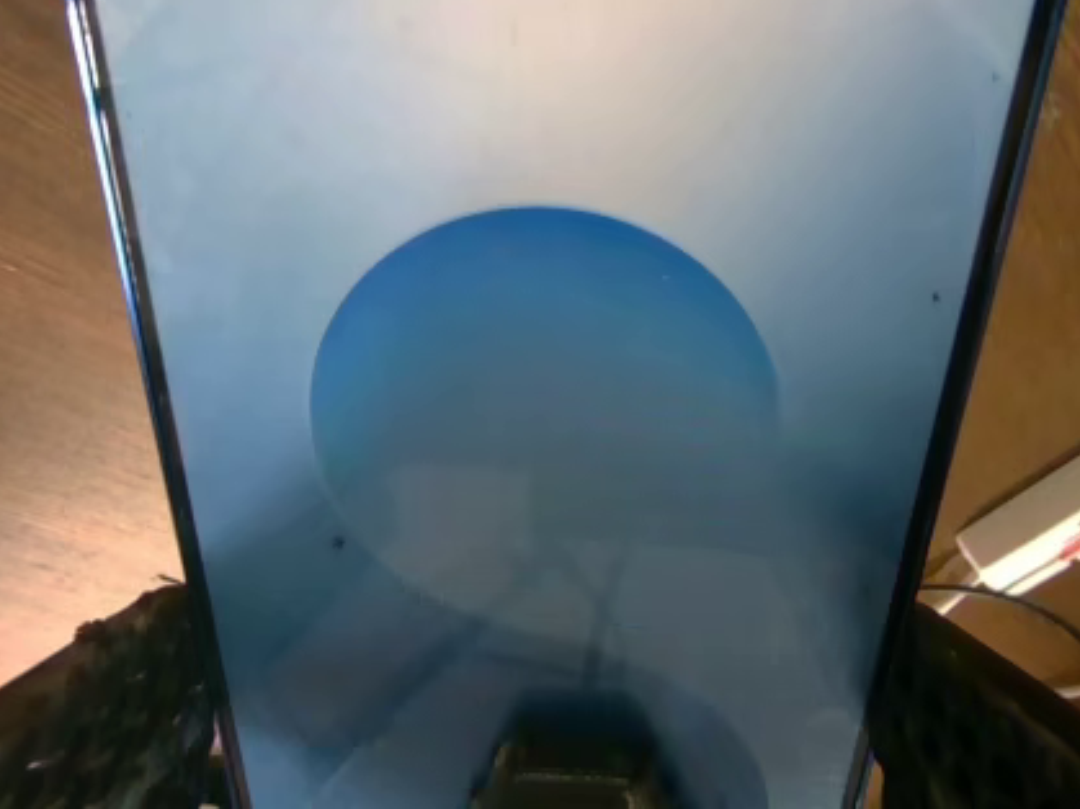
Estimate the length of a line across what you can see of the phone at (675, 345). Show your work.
Physical span: about 7.5 cm
Opposite edges: (140, 345), (975, 345)
Span in the image = 975 - 140 = 835 px
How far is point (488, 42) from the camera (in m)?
0.065
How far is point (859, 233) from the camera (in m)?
0.069
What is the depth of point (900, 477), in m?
0.078
